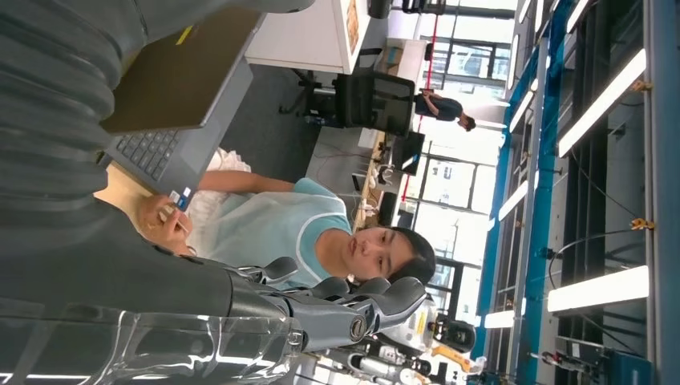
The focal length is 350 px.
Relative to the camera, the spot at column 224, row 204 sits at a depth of 1.02 m.
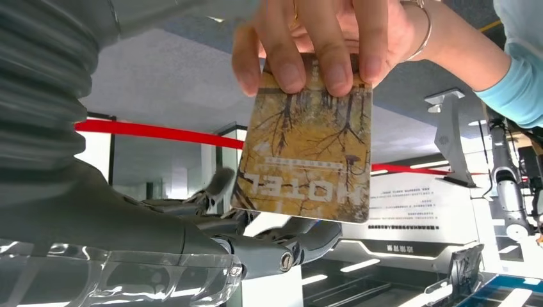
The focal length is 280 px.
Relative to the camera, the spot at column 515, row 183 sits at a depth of 1.36 m.
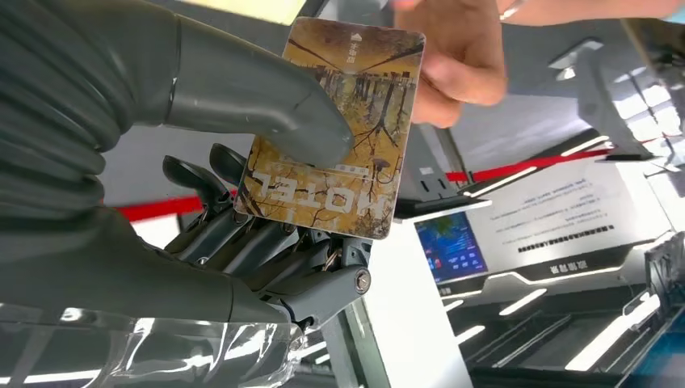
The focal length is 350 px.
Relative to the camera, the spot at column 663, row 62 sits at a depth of 1.36 m.
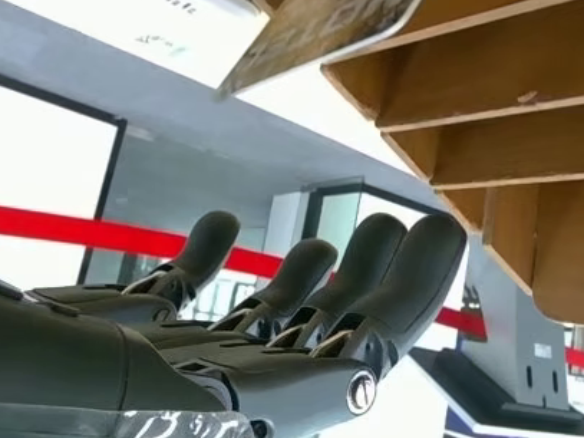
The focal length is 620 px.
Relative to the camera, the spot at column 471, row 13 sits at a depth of 0.12 m.
